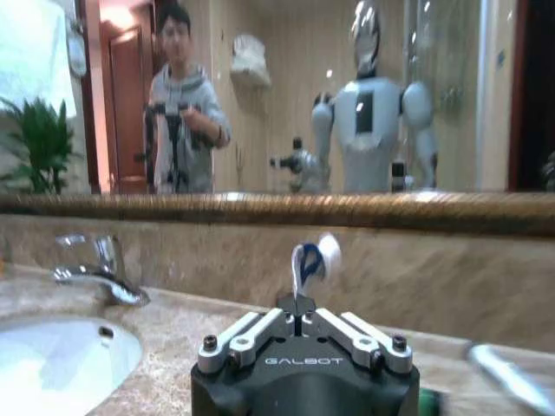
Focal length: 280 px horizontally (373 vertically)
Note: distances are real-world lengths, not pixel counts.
How far apart, point to point, are the spot at pixel (36, 257) and the spot at pixel (271, 101)?
Answer:
Measured point to point, the spot at pixel (36, 257) and the spot at pixel (271, 101) are 1360mm apart.
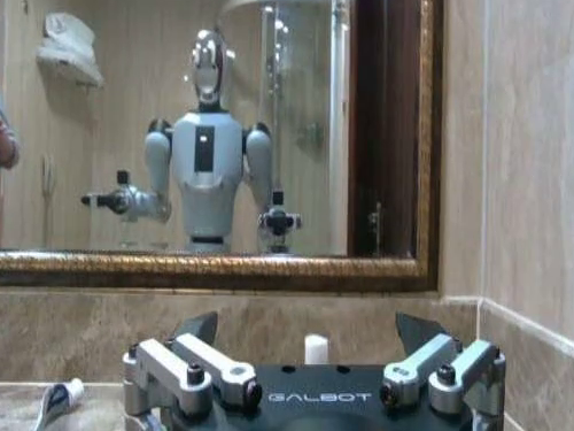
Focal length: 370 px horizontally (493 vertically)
How far apart, point to point, are the spot at pixel (302, 4) and the spot at pixel (443, 185)?
Answer:
Measured point to point, the spot at pixel (302, 4) and the spot at pixel (443, 185) are 1236mm apart.
